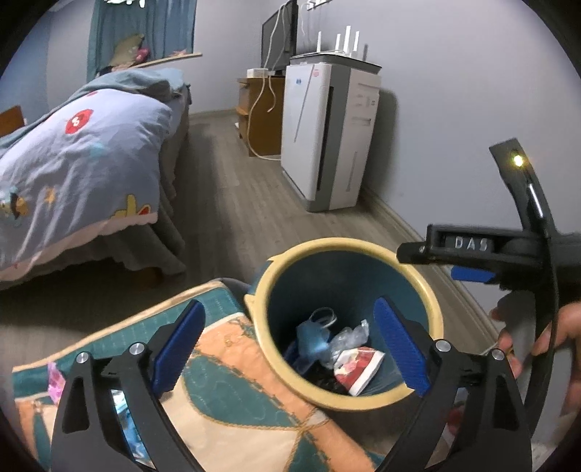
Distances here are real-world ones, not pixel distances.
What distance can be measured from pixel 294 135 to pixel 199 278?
65.3 centimetres

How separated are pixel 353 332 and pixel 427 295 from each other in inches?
7.44

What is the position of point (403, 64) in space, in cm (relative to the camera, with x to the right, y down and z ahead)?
(39.1, -60.8, 51.5)

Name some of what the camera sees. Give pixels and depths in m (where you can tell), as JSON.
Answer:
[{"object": "blue duvet", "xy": [80, 163]}, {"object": "round bin", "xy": [434, 320], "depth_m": 0.248}, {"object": "red-and-white wrapper", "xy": [358, 365], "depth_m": 0.360}, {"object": "blue face mask", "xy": [309, 340], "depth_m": 0.386}, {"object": "white air purifier", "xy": [327, 138], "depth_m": 0.687}]

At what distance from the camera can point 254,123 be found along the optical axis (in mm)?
1153

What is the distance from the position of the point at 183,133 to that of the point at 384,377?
64.43 inches

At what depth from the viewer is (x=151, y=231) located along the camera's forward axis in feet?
1.437

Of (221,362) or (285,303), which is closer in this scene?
(221,362)

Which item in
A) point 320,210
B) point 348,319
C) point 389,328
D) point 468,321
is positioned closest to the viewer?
point 389,328

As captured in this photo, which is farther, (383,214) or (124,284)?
(383,214)

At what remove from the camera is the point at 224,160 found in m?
1.248

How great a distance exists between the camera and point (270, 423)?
176 millimetres

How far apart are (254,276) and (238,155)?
966mm

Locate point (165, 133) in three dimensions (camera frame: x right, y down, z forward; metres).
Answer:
(-0.244, -0.208, 0.352)

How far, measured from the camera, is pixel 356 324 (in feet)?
1.415

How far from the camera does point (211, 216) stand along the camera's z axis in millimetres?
822

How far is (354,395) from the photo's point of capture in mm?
319

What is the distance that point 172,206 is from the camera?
85.6 cm
